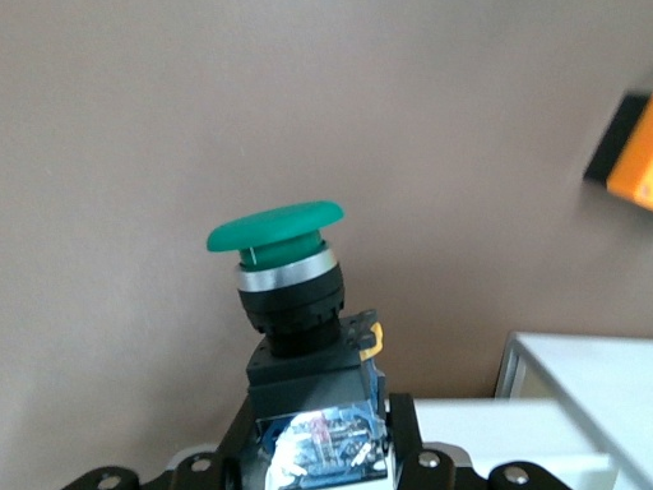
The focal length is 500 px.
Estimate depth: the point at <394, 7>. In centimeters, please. About 31.6 cm
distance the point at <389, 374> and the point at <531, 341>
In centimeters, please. About 12.1 cm
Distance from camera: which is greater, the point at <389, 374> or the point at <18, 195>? The point at <389, 374>
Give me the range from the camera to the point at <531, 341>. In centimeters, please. About 40.0 cm
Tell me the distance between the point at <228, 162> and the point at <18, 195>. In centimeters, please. About 14.2 cm
